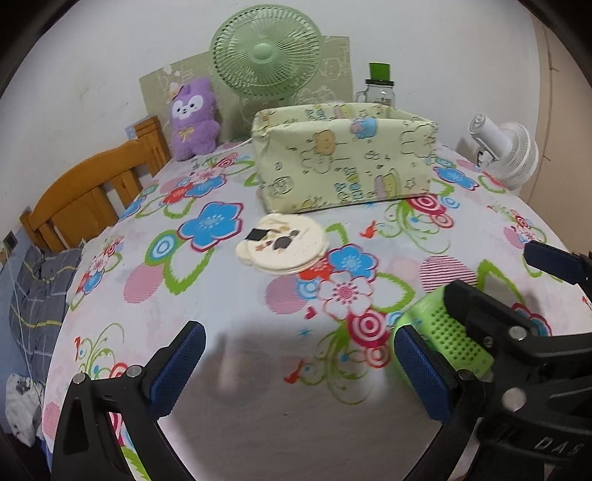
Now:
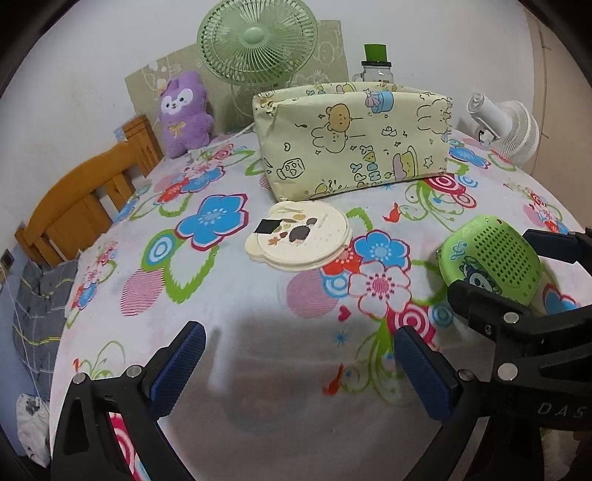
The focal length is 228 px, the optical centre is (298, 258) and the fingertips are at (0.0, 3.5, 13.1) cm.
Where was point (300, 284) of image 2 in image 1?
[277, 285]
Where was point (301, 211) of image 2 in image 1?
[287, 223]
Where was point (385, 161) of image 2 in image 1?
[367, 182]
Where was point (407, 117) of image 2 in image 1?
[391, 142]
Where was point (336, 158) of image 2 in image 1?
[322, 177]
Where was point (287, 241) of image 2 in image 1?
[271, 249]
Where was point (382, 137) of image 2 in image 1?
[365, 160]
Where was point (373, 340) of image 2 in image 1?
[332, 338]
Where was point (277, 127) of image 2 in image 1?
[270, 149]
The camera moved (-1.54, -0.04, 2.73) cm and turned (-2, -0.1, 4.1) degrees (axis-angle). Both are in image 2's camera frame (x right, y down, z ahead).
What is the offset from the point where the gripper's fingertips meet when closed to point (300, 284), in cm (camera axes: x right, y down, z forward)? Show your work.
In image 1: (277, 285)
Lens distortion: small
With the camera's turn undone = (277, 285) rotated by (2, 0.1, -4.1) degrees = (279, 278)
Shift in x = 279 - 300 = -21 px
Pixels from centre = 279 - 298 = -19 px
Depth = (focal length * move right - pixels from centre * move ahead) / shift = (228 * (-1.54) - (-19) * 2.73) / (-21) = (-351.12 - (-51.87)) / (-21) = -299.25 / (-21) = 14.2 cm
Right of the camera = (x - centre x) * depth / focal length = (300 - 298) * 14.2 / 228 = 0.1 cm
Down from the camera = (y - centre y) * depth / focal length = (284 - 258) * 14.2 / 228 = 1.6 cm
From the fingertips = (right, down, depth) - fingertips = (0.1, 1.6, 14.2) - (0.0, 3.5, 13.1) = (0.1, -1.9, 1.1) cm
Between the fingers? no
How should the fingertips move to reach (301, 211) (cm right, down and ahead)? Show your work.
In image 1: (287, 223)
Lens distortion: small
With the camera's turn undone = (287, 223) rotated by (2, 0.1, -4.1) degrees = (285, 216)
Shift in x = 285 - 301 = -16 px
Pixels from centre = 285 - 298 = -13 px
Depth = (focal length * move right - pixels from centre * move ahead) / shift = (228 * (-1.54) - (-13) * 2.73) / (-16) = (-351.12 - (-35.49)) / (-16) = -315.63 / (-16) = 19.7 cm
Right of the camera = (x - centre x) * depth / focal length = (301 - 298) * 19.7 / 228 = 0.3 cm
Down from the camera = (y - centre y) * depth / focal length = (211 - 258) * 19.7 / 228 = -4.1 cm
From the fingertips = (right, down, depth) - fingertips = (0.3, -4.1, 19.7) - (0.0, 3.5, 13.1) = (0.3, -7.6, 6.6) cm
Between the fingers? no
